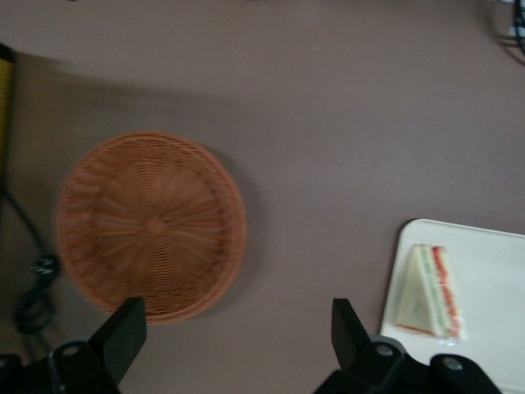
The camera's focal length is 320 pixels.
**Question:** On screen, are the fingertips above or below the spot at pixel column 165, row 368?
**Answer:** above

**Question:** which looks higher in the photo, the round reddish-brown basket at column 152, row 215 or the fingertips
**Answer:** the round reddish-brown basket at column 152, row 215

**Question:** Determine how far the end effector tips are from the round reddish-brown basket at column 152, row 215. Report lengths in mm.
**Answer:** ~392 mm

